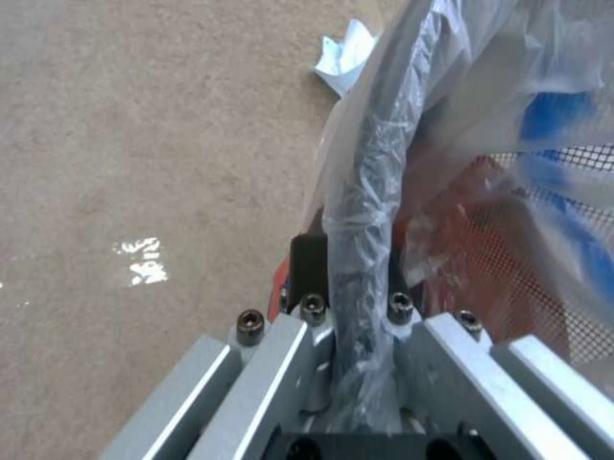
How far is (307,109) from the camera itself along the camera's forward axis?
19.70 inches

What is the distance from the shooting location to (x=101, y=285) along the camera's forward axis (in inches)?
14.17

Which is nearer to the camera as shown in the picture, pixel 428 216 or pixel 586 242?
pixel 586 242

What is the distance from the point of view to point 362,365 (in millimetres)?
90

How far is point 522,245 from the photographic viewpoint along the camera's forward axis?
19.9 cm

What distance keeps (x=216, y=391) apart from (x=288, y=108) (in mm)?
449

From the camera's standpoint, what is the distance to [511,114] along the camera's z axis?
0.163 meters

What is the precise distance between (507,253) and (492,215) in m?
0.021

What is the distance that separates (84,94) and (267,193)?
0.259 meters

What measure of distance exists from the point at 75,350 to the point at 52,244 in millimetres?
97

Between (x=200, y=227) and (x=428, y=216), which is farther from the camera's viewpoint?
(x=200, y=227)

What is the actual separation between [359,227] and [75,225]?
400 millimetres

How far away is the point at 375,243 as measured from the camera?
0.094 m

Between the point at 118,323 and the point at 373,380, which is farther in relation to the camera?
the point at 118,323

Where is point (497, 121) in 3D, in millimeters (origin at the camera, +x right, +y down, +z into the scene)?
(101, -43, 166)

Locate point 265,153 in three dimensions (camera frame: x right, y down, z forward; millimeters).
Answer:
(-61, -84, 461)

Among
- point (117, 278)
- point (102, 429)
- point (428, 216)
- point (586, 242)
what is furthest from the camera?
point (117, 278)

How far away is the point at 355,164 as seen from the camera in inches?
3.71

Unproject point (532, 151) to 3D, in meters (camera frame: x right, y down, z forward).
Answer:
(0.128, -0.033, 0.178)

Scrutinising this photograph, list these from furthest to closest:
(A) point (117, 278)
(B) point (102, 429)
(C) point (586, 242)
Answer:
(A) point (117, 278), (B) point (102, 429), (C) point (586, 242)

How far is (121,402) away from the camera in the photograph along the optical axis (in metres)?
0.338

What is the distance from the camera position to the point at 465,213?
0.219m

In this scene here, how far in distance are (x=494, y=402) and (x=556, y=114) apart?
15.2 cm
